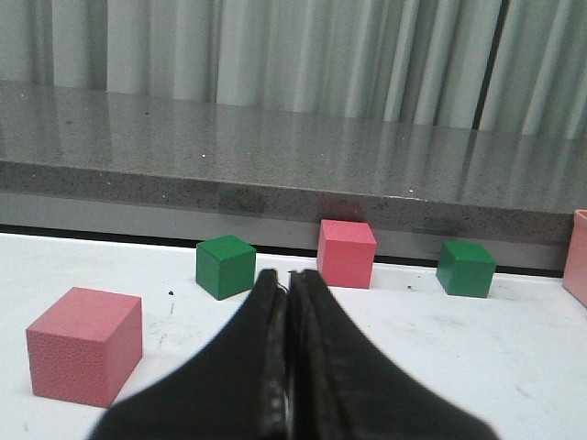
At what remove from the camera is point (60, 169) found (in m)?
0.546

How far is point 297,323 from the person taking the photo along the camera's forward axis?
4.19 inches

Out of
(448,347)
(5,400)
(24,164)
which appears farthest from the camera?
(24,164)

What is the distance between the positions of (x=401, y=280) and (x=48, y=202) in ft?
1.483

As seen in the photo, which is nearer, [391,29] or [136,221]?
[136,221]

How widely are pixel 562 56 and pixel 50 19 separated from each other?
125.3 centimetres

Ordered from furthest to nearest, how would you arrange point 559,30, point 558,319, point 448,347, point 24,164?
point 559,30 → point 24,164 → point 558,319 → point 448,347

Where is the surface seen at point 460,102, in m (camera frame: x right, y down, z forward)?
(0.426, -0.249, 1.157)

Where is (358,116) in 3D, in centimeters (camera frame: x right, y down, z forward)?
(16.5, -21.4, 116.3)

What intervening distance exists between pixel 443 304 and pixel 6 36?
3.787ft

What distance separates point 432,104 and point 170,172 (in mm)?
820

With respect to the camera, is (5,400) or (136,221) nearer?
(5,400)

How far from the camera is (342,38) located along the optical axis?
1127mm

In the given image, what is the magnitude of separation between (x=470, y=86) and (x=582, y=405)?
91.1 centimetres

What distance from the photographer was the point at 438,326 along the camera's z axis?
474 mm

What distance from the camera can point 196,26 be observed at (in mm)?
1110

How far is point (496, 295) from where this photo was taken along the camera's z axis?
0.548 meters

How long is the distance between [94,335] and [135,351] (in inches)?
2.36

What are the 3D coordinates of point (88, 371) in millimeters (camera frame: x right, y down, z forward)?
(-146, 122, 321)

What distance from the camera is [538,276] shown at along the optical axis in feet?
1.991

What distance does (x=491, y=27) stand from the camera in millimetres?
1093

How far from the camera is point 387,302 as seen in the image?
1.660ft

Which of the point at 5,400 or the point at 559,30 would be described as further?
the point at 559,30
